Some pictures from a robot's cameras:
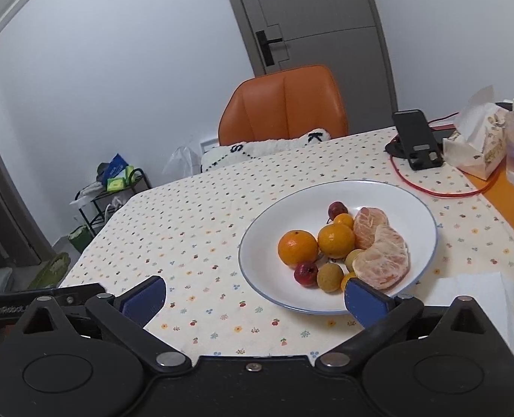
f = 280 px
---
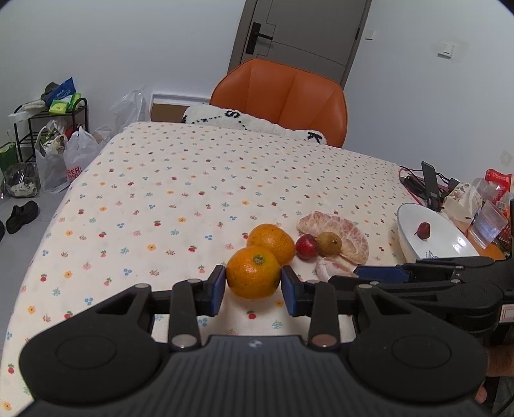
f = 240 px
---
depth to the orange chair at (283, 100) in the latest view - 2.6 ft
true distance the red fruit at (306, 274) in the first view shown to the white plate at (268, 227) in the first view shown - 0.3 ft
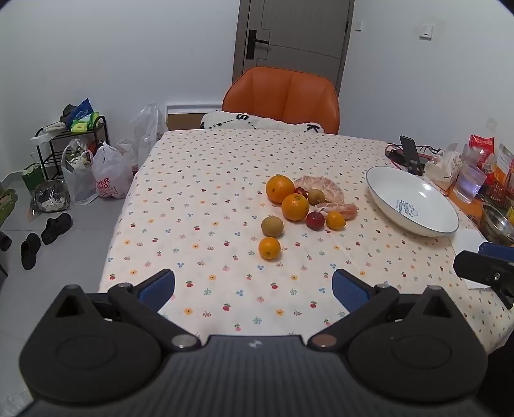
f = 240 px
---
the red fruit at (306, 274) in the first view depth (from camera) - 0.8 ft
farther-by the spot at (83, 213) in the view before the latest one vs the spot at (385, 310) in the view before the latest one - 0.4 ft
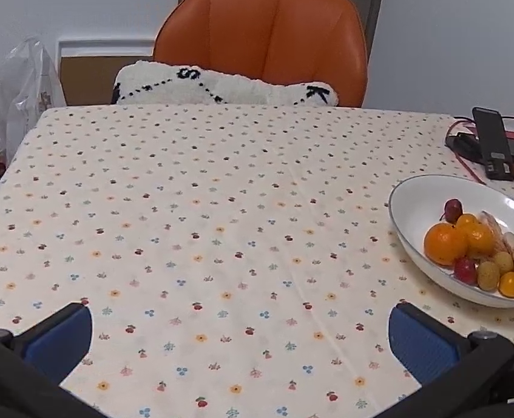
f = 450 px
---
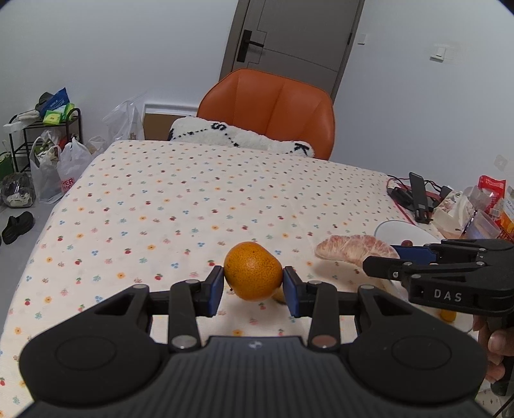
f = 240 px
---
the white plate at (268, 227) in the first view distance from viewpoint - 1.1 ft
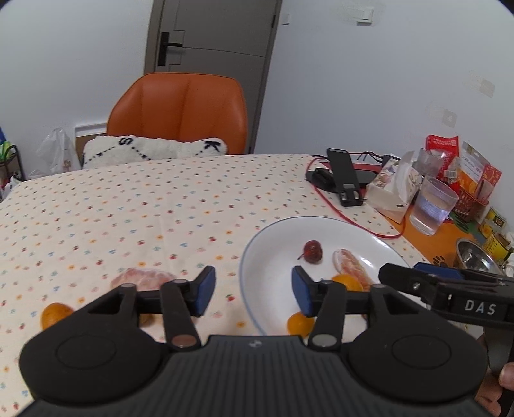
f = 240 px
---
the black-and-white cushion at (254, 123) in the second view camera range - 2.4 ft
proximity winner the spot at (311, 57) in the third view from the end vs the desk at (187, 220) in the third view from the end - The desk at (187, 220) in the third view from the end
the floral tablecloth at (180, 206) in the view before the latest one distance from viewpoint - 1.0 ft
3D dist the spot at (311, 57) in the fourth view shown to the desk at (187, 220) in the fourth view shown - 2.1 ft
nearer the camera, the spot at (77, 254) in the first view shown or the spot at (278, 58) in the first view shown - The spot at (278, 58) in the first view shown
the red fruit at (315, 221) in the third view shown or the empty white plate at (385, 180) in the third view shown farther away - The empty white plate
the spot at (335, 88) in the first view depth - 2.4 ft
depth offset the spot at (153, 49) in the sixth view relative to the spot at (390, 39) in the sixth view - 1.5 ft
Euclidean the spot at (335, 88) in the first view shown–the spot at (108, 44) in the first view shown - 5.6 ft
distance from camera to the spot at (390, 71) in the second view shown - 3.7 ft
